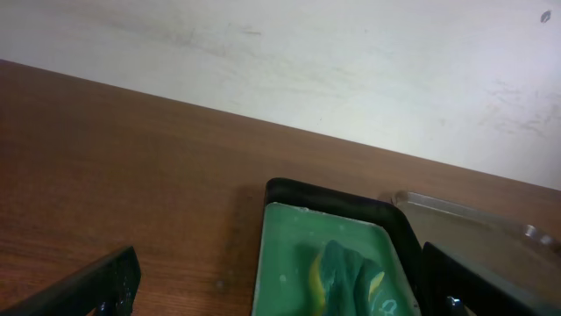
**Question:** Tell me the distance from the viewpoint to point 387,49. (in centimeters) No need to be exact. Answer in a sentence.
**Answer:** The depth is 56 cm.

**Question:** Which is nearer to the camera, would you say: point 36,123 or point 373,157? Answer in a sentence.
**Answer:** It's point 36,123.

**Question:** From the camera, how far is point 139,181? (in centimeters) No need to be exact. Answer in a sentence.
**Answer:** The depth is 36 cm.

